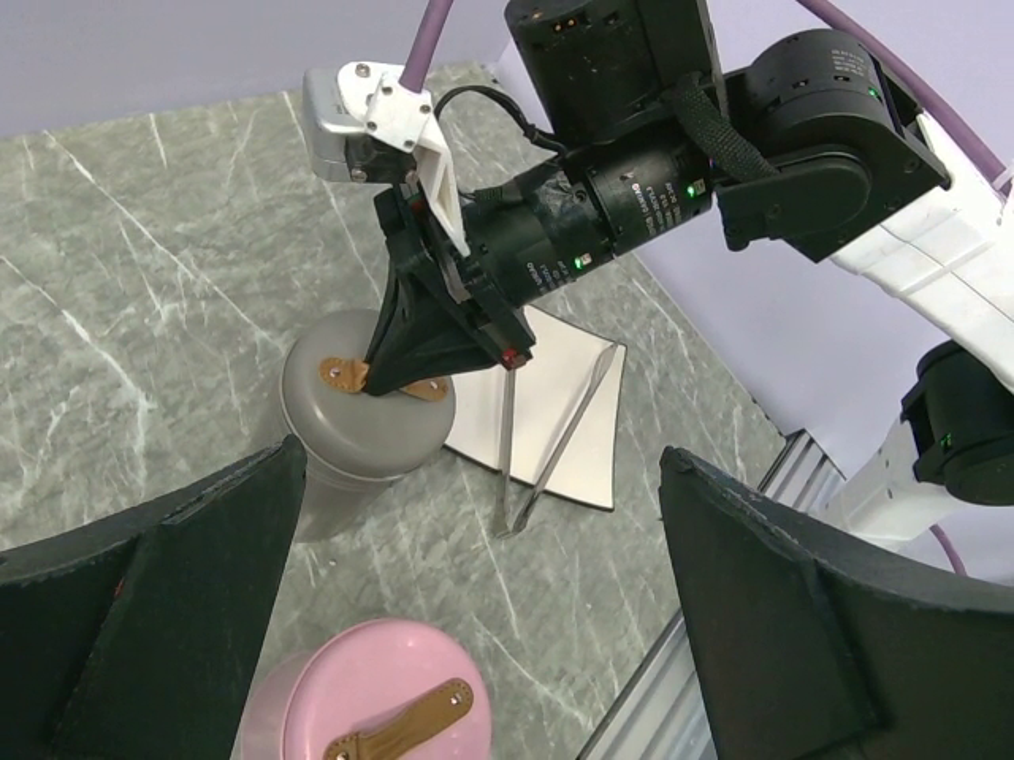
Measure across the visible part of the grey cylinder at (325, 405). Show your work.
Actual span ≈ 9.4 cm
Edges: (286, 359), (392, 483)
Span in pixels = √((392 − 286)² + (483 − 359)²) = 163 px
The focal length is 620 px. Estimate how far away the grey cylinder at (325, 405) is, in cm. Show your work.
Distance = focal length × actual span ÷ span in pixels = 620 × 9.4 ÷ 163 = 35.8 cm
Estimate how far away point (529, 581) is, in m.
0.567
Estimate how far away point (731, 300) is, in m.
0.868
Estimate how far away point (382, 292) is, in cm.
63.0
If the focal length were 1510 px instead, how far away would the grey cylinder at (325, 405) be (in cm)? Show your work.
Distance = focal length × actual span ÷ span in pixels = 1510 × 9.4 ÷ 163 = 87.1 cm
